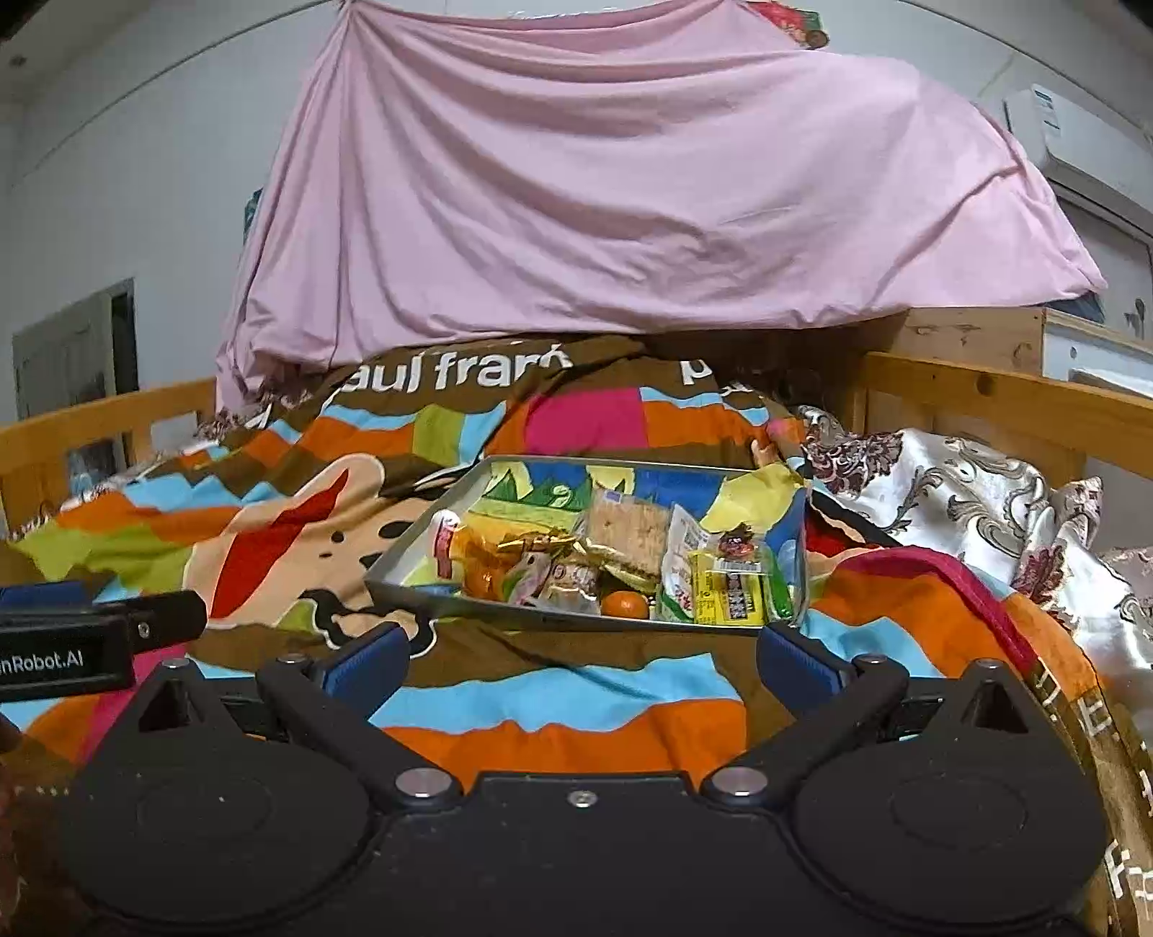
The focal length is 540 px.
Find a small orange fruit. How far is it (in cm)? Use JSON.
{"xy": [624, 604], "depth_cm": 36.1}
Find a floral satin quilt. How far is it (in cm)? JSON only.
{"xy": [973, 491], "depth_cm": 36.1}
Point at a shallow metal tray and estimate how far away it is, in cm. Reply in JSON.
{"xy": [401, 592], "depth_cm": 41.3}
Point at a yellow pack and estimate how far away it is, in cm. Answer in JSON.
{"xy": [725, 595], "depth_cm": 37.3}
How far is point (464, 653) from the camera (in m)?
0.367
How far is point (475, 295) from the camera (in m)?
0.818
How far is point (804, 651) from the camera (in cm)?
10.5
